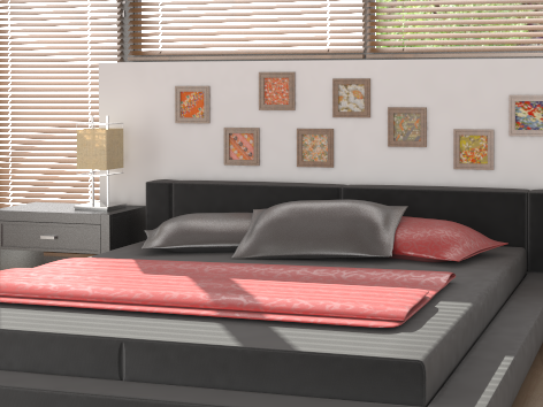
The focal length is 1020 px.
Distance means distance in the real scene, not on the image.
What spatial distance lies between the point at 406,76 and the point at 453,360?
7.26ft

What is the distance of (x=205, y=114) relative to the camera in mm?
5480

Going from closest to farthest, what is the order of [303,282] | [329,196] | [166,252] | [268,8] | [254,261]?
[303,282] < [254,261] < [166,252] < [329,196] < [268,8]

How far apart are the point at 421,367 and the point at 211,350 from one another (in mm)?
625

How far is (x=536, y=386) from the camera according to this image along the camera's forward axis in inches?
142

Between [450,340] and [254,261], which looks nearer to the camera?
[450,340]

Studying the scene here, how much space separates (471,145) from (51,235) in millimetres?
2189

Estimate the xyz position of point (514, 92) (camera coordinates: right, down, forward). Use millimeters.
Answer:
(1184, -537, 4868)

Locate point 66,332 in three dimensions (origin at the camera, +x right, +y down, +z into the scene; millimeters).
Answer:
(-618, 388, 3228)

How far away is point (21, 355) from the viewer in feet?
10.7

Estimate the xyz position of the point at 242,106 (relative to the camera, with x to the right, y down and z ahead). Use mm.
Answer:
(-154, -514, 5407)

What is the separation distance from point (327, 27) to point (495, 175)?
1.25 meters

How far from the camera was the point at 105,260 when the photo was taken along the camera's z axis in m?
4.35

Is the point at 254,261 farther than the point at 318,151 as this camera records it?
No

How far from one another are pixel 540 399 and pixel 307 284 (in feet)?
2.91

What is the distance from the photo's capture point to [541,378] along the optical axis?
145 inches

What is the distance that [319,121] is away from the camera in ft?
17.2

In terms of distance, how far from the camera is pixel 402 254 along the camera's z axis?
14.4ft

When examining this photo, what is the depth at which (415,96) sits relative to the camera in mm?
5054

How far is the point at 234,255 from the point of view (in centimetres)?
455

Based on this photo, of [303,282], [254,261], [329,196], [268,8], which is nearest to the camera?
[303,282]

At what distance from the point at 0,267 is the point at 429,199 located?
2284 millimetres

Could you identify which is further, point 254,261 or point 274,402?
point 254,261
